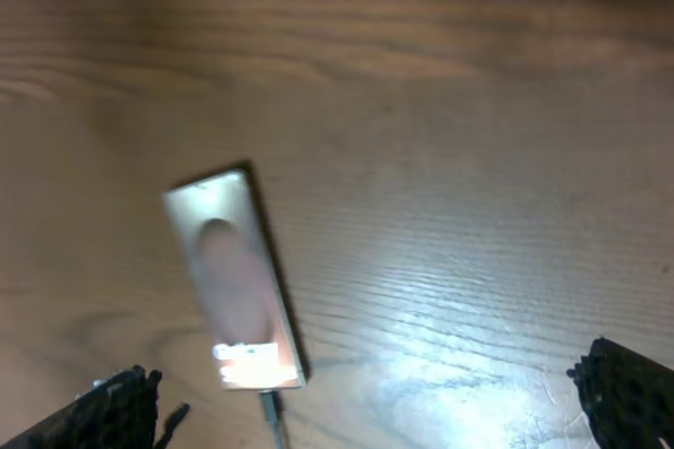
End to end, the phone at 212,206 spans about 16.2 cm.
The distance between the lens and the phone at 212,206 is 30.3 cm.
